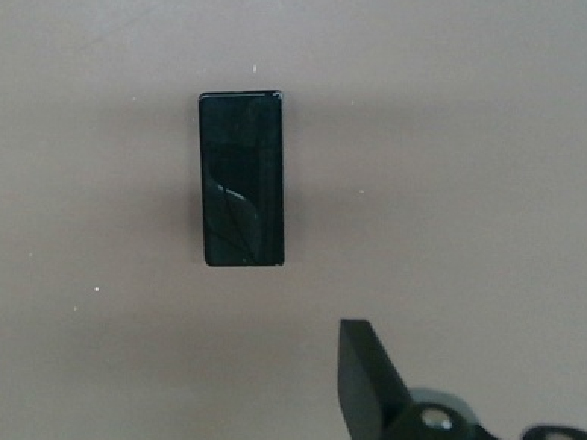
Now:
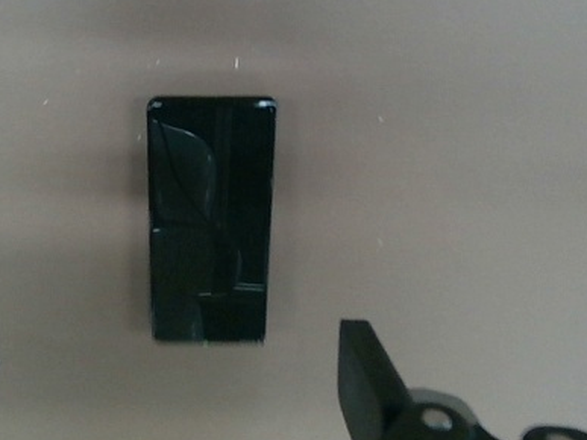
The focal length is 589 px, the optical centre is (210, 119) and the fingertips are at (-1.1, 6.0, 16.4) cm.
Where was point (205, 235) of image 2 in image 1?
[239, 188]
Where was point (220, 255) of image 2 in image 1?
[250, 201]
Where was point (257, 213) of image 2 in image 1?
[273, 170]
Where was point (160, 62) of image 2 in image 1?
[205, 70]
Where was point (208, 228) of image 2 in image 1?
[241, 182]
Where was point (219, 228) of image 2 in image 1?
[248, 183]
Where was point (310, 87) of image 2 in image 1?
[305, 83]
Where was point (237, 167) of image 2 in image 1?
[259, 140]
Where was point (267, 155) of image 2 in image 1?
[278, 129]
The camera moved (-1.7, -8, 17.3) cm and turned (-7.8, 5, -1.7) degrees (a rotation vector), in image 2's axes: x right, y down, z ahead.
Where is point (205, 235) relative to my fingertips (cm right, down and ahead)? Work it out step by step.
Match in image 1: (239, 188)
Lens distortion: small
Without the rotation = (239, 188) rotated by (7.8, -5, 1.7) degrees = (187, 108)
Parallax in y = 108 − 235 = -127 px
Pixels from centre = 108 − 119 = -11 px
Depth = (focal length × move down − pixels from centre × move ahead) ÷ parallax = (589 × (-8) − (-11) × 17.3) ÷ (-127) = (-4712 − (-190.3)) ÷ (-127) = -4521.7 ÷ (-127) = 35.6 cm
Right of the camera = (x − centre x) × depth ÷ focal length = (205 − 210) × 35.6 ÷ 589 = -0.3 cm
Down from the camera = (y − centre y) × depth ÷ focal length = (235 − 119) × 35.6 ÷ 589 = 7.0 cm
Offset = (right, down, depth) − fingertips = (-0.3, 7.0, 35.6) − (-1.1, 6.0, 16.4) = (0.8, 1.0, 19.2) cm
Would closing now pinch that exact spot? no
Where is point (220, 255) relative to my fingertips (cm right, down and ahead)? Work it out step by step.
Match in image 1: (250, 201)
Lens distortion: small
Without the rotation = (250, 201) rotated by (7.8, -5, 1.7) degrees = (197, 121)
Parallax in y = 121 − 255 = -134 px
Pixels from centre = 121 − 119 = 2 px
Depth = (focal length × move down − pixels from centre × move ahead) ÷ parallax = (589 × (-8) − 2 × 17.3) ÷ (-134) = (-4712 − 34.6) ÷ (-134) = -4746.6 ÷ (-134) = 35.4 cm
Right of the camera = (x − centre x) × depth ÷ focal length = (220 − 210) × 35.4 ÷ 589 = 0.6 cm
Down from the camera = (y − centre y) × depth ÷ focal length = (255 − 119) × 35.4 ÷ 589 = 8.2 cm
Offset = (right, down, depth) − fingertips = (0.6, 8.2, 35.4) − (-1.1, 6.0, 16.4) = (1.7, 2.2, 19.0) cm
Would closing now pinch that exact spot? no
